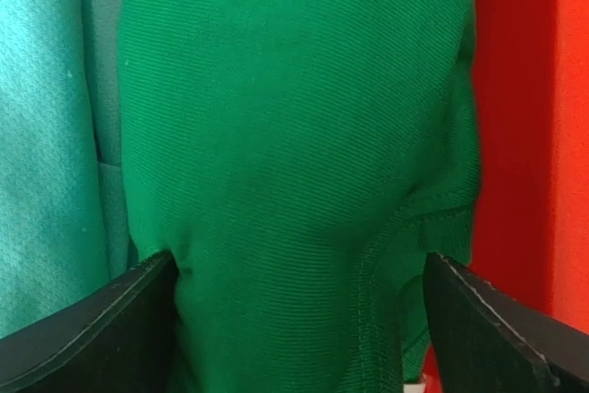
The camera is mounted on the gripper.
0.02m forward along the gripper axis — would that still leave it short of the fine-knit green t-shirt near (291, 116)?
no
